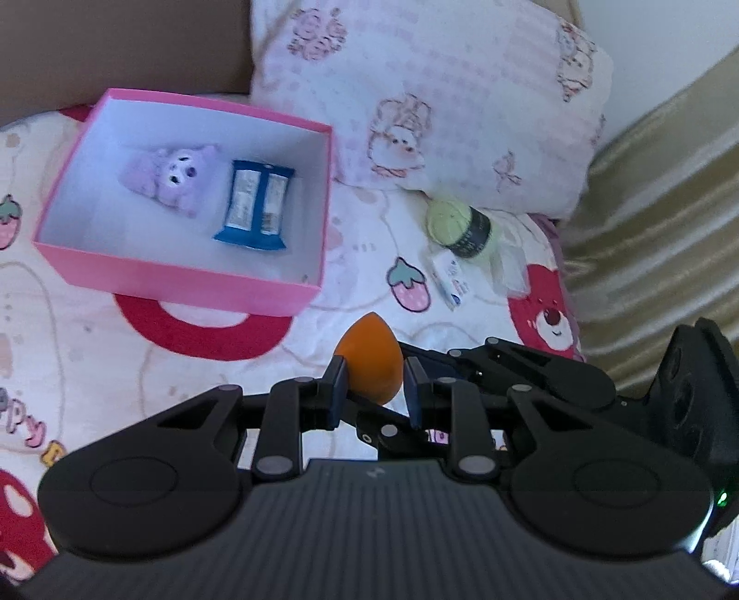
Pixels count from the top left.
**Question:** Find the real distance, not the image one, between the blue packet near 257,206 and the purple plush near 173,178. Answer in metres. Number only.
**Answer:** 0.110

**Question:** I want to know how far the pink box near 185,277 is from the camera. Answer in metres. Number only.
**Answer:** 0.268

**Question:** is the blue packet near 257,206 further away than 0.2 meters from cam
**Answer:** yes

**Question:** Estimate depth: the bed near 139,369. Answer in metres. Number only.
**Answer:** 0.289

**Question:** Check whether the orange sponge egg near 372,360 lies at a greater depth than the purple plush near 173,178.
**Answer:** no

